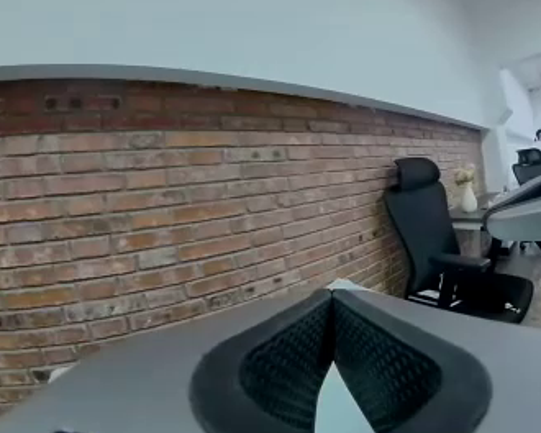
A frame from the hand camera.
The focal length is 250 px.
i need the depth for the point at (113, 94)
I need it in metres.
0.660
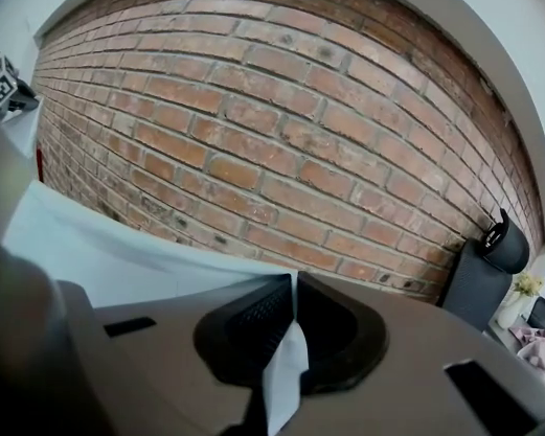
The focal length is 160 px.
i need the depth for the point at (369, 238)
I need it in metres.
0.329
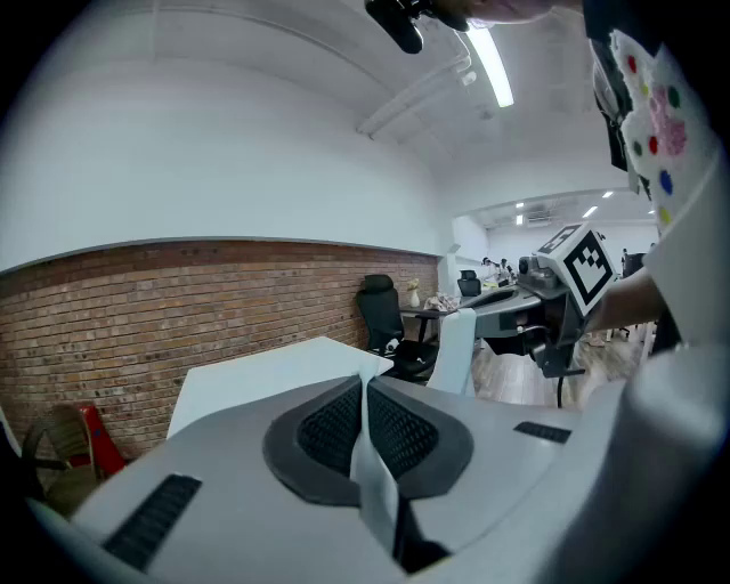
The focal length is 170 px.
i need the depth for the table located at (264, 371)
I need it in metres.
0.679
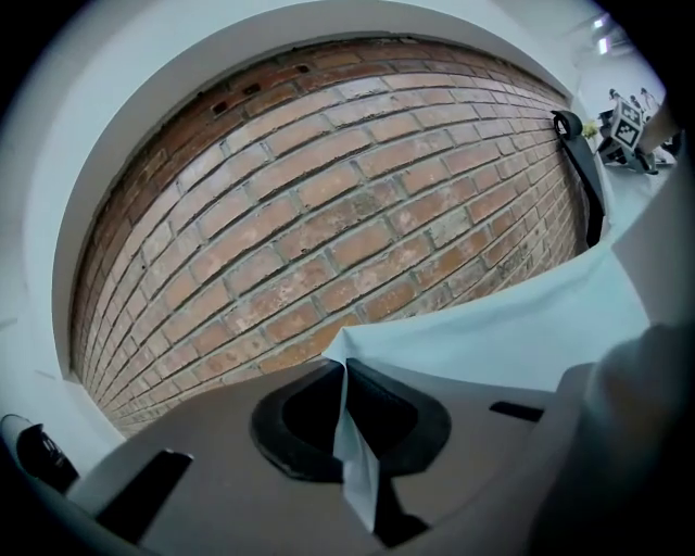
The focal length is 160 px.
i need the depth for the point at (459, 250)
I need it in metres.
0.308
